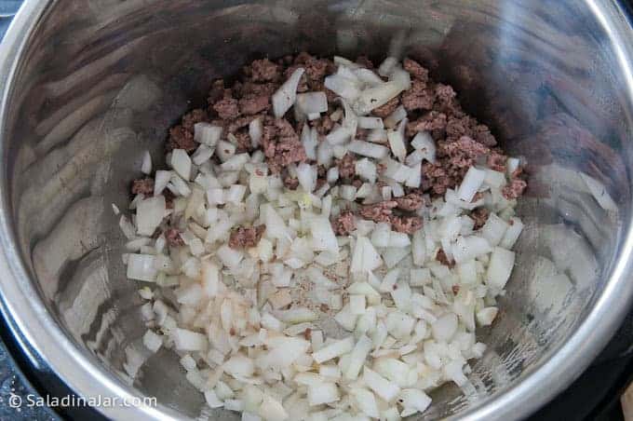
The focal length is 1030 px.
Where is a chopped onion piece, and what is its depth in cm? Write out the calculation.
Pixel: (376, 97)
Endpoints: (354, 108), (401, 84)
Apparent span = √((401 - 354)² + (108 - 84)²) = 53 px
Actual span ≈ 2.5 cm
Depth = focal length · actual span / apparent span = 1030 · 2.5 / 53 = 48.6 cm
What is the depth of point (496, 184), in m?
0.479
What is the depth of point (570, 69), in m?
0.438
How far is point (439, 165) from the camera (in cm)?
48.3
